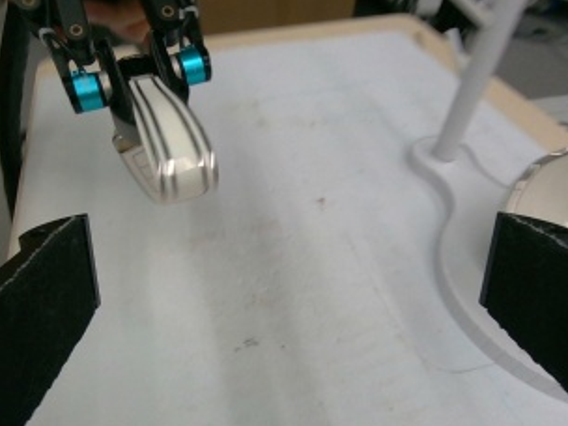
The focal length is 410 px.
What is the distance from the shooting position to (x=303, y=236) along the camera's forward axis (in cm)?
33.3

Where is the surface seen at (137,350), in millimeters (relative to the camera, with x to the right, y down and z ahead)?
(-95, 89, 256)

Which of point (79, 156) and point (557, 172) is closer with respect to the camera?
point (557, 172)

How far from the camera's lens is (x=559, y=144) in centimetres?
47.2

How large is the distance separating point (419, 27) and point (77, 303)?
0.713 meters

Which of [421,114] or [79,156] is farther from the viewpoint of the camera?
[421,114]

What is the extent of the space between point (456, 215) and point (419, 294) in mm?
80

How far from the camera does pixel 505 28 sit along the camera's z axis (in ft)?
0.996

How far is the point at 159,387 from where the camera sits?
242 mm

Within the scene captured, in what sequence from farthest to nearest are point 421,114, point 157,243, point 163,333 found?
point 421,114, point 157,243, point 163,333

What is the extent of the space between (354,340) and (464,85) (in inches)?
8.79

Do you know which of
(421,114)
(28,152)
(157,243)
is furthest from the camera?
(421,114)

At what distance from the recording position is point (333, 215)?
0.351 m

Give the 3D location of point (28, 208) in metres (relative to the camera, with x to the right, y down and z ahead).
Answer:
(-0.221, -0.004, 0.331)

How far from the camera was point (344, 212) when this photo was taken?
0.355 m

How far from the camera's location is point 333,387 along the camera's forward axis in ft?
0.826

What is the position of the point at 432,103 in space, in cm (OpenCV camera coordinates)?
(16.9, -12.6, 48.5)

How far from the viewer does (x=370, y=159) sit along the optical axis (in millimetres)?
408

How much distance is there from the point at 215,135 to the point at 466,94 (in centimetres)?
23.2

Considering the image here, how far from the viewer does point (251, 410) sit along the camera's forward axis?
23.8 centimetres

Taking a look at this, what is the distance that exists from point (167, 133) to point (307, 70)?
16.36 inches

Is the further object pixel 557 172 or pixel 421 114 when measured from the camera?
pixel 421 114

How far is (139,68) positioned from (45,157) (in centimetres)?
26.9
